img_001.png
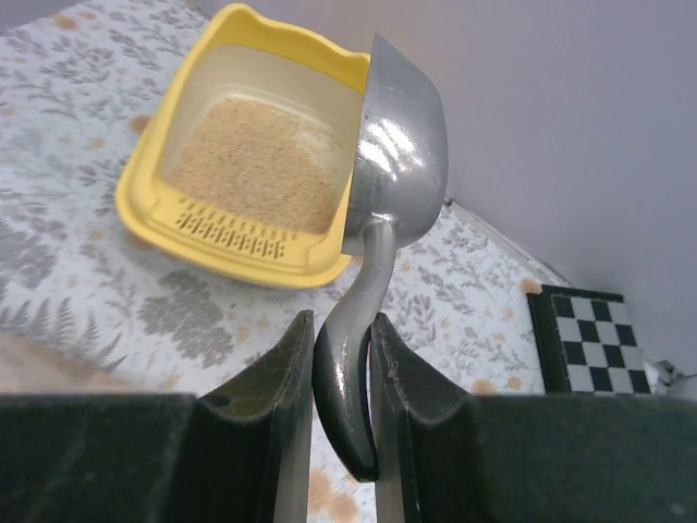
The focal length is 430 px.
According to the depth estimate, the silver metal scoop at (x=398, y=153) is 6.4 inches from the camera.
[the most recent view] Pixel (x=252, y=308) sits 21.3 inches from the camera.
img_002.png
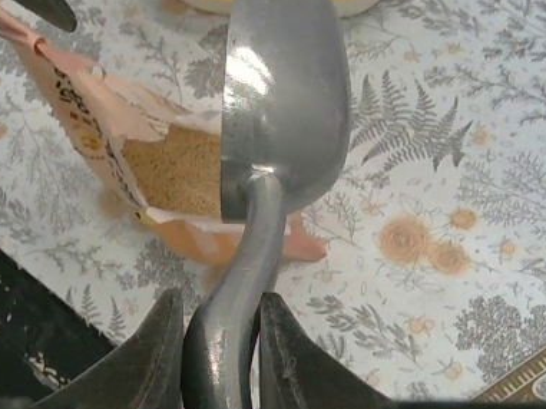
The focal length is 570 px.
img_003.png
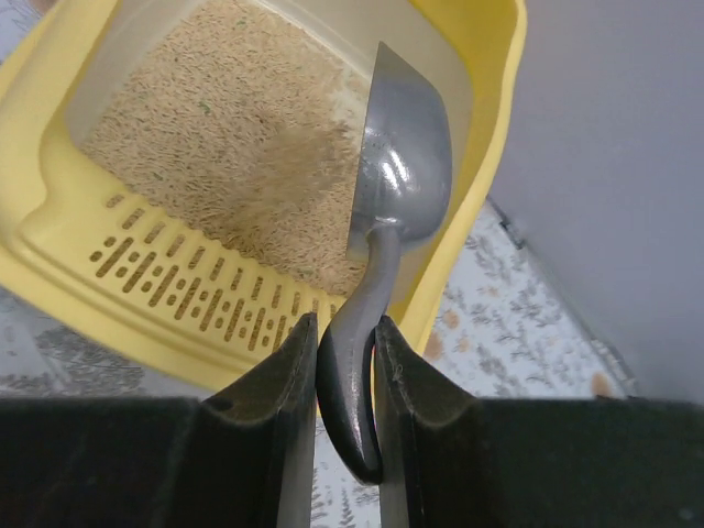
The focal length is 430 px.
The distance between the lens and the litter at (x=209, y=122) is 12.7 inches.
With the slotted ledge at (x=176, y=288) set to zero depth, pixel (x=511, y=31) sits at 4.0 inches.
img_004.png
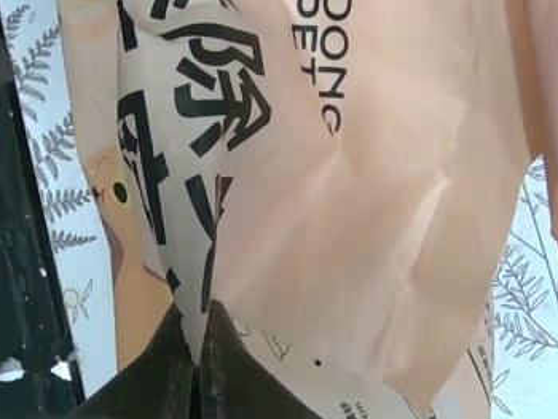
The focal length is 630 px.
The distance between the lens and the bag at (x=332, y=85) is 5.6 inches.
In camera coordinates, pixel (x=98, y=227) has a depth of 10.8 inches.
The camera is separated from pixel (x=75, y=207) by 10.8 inches.
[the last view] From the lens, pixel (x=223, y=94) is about 4.3 inches away.
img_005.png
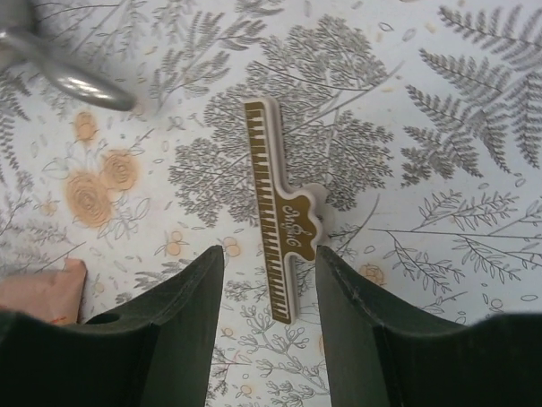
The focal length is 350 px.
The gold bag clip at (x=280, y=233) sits 8.5 inches from the camera.
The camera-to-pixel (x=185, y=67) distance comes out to 8.5 inches.
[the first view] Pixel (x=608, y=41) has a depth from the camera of 18.5 inches.
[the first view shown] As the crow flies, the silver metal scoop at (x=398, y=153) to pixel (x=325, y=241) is 13.1 inches.
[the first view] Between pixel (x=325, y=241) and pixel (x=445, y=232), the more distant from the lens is pixel (x=445, y=232).
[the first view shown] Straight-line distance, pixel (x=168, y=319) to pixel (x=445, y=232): 16.9 inches.
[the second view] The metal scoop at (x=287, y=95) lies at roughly 6.6 inches from the camera.
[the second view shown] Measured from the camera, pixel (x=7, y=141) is 24.3 inches away.
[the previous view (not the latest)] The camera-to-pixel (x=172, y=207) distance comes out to 4.1 inches.
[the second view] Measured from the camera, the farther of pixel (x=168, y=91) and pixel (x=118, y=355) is pixel (x=168, y=91).
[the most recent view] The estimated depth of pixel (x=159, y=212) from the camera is 10.0 inches.
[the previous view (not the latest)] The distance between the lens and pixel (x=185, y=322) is 4.3 inches.
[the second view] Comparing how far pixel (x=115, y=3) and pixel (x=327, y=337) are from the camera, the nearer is pixel (x=327, y=337).
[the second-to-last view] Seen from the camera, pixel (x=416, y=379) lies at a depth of 5.9 inches.
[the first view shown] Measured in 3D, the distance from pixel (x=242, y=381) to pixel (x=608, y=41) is 22.2 inches.
